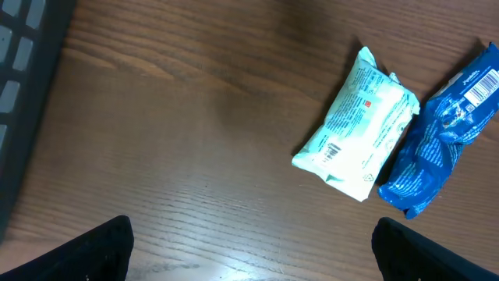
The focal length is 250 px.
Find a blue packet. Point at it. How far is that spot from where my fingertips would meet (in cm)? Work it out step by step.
Where the fingertips would meet: pixel (248, 231), depth ≈ 9.5 cm
Blue packet: pixel (456, 114), depth ≈ 24.3 cm
Forward = object depth - fingertip depth = 24.3 - 9.5 = 14.8 cm
Right of the fingertips ≈ 20.0 cm
Down from the fingertips ≈ -6.0 cm
Total distance = sqrt(forward^2 + right^2 + down^2) = sqrt(14.8^2 + 20.0^2 + (-6.0)^2) = 25.6 cm
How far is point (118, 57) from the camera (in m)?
0.257
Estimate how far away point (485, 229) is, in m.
0.273
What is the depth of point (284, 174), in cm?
26.4
